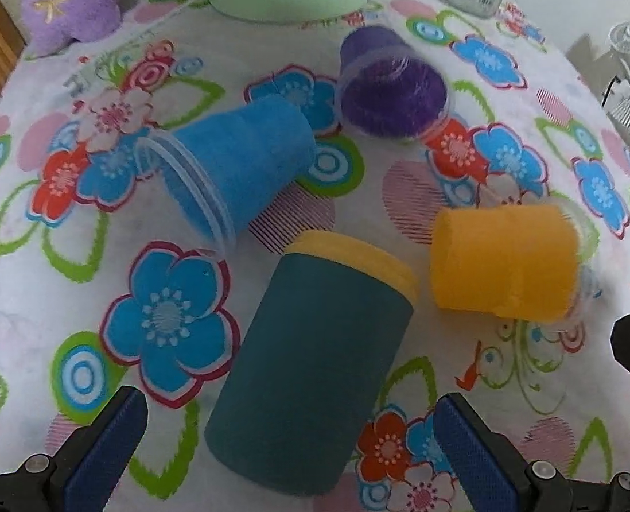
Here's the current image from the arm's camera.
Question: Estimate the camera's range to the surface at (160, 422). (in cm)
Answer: 16.6

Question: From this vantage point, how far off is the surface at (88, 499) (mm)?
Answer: 57

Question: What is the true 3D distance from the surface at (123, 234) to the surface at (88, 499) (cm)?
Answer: 18.0

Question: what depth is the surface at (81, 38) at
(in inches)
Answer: 11.1

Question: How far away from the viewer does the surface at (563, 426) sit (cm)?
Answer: 17.5

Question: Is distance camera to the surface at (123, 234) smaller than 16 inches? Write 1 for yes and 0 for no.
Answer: 1

